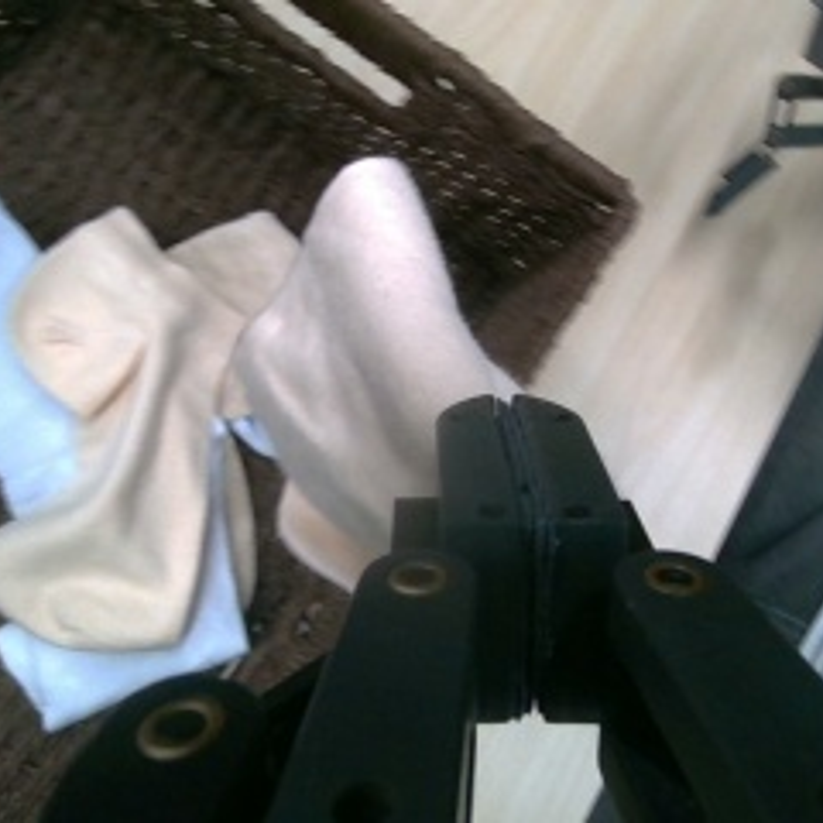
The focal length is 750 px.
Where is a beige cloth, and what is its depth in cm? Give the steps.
Pixel: (87, 570)
Opposite edges: (68, 646), (148, 239)
Apparent span = √((148 − 68)² + (646 − 239)²) = 415 px
Real span ≈ 15.6 cm
Depth = focal length × real span / apparent span = 750 × 15.6 / 415 = 28.2 cm
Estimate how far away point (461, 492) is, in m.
0.087
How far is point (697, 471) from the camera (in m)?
0.399
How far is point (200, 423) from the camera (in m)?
0.301
